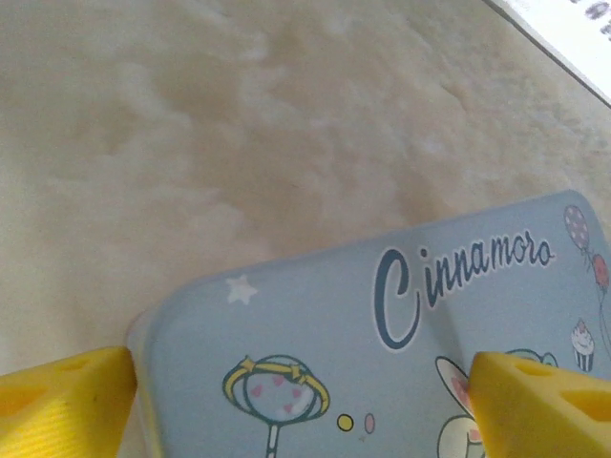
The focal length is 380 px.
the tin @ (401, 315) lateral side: Right
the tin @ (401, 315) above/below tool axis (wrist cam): 0.017 meters up
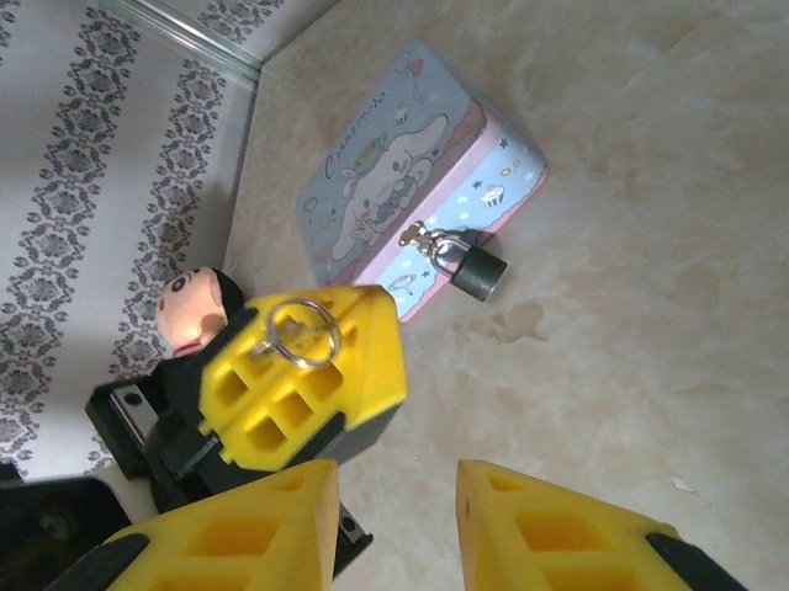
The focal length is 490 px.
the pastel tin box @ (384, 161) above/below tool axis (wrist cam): 0.012 meters up
